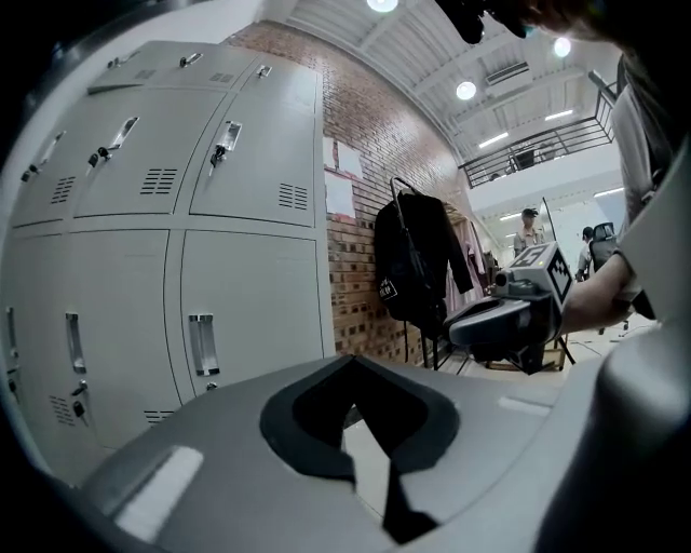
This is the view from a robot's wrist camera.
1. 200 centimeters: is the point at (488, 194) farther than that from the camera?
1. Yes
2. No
1
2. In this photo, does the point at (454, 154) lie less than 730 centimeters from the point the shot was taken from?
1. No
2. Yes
2
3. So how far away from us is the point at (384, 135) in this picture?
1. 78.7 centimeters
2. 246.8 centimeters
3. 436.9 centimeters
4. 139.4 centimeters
4
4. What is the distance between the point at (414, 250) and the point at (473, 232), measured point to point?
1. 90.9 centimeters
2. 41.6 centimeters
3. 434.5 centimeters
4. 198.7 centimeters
1
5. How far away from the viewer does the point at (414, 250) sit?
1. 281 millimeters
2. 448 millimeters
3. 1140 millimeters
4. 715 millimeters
4
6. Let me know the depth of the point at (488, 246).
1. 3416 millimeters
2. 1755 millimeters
1
